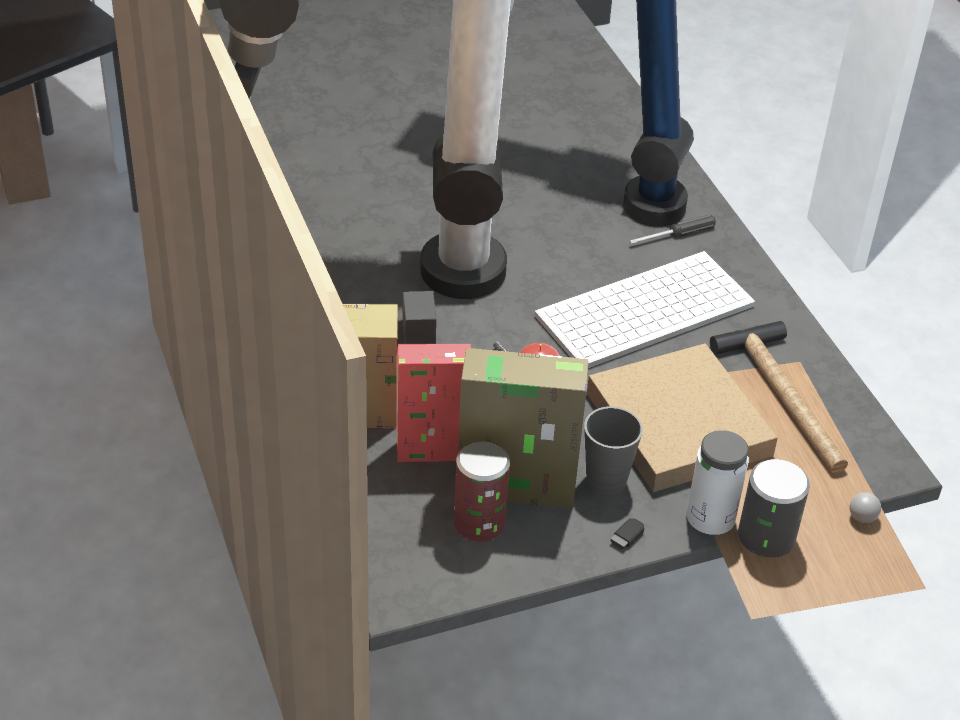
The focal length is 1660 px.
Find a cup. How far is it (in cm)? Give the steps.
Pixel: (610, 448)
Edges: (613, 407), (613, 494)
Size in pixels = 494 - 407 = 87 px
Physical size ≈ 11.4 cm
Depth = focal length × physical size / size in pixels = 1660 × 11.4 / 87 = 217.5 cm
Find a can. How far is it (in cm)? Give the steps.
Pixel: (773, 508)
Edges: (761, 555), (785, 461)
Size in pixels = √((785 - 761)² + (555 - 461)²) = 97 px
Physical size ≈ 12.4 cm
Depth = focal length × physical size / size in pixels = 1660 × 12.4 / 97 = 212.2 cm
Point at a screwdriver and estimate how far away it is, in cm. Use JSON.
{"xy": [683, 228], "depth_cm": 255.2}
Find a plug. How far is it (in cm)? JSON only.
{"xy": [628, 533], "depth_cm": 210.2}
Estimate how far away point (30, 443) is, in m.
3.191
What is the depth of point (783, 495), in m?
2.028
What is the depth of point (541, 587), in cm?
204.9
